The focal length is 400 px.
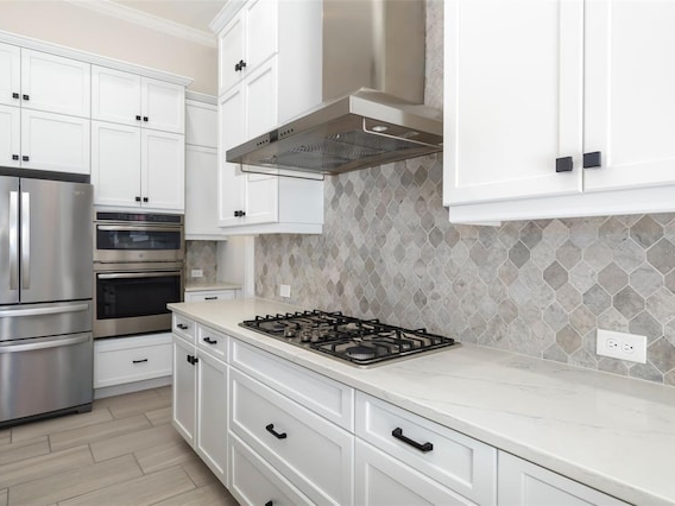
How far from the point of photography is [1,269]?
8.71 feet

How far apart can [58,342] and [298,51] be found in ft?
8.62

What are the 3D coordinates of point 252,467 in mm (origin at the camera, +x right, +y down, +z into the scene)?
(-372, 935, 1744)

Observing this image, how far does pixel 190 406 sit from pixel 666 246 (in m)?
2.33

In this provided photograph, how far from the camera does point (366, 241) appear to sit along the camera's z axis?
2088mm

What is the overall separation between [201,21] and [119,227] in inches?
89.5

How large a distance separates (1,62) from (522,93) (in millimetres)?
3517

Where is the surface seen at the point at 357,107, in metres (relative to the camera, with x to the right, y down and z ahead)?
(0.06, -0.47, 1.31)

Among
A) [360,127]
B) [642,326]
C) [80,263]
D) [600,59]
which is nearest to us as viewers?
[600,59]

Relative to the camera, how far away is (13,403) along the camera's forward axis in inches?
107

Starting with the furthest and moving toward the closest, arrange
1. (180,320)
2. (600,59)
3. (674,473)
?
(180,320)
(600,59)
(674,473)

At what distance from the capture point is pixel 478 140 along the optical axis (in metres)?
1.22

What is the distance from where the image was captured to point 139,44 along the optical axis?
3914mm

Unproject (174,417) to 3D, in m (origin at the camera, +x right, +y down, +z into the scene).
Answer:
(-1.06, 1.07, 2.59)

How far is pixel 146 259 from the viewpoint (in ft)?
11.2

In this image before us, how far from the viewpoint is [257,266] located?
3.07 m

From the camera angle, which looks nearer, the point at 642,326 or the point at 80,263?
the point at 642,326

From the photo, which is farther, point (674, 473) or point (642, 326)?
point (642, 326)

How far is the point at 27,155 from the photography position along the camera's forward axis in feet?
9.62

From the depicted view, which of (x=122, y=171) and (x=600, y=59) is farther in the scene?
(x=122, y=171)

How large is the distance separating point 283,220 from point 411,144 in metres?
0.90

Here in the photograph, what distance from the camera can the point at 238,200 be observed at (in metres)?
2.62

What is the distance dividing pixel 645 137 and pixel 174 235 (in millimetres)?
3441
